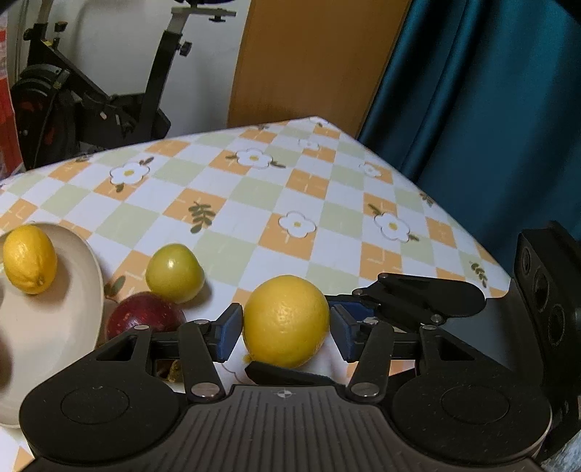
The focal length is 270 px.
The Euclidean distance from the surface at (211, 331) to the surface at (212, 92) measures 1.155 meters.
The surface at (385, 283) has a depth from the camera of 0.192 meters.
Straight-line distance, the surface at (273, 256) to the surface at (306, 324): 0.132 meters.
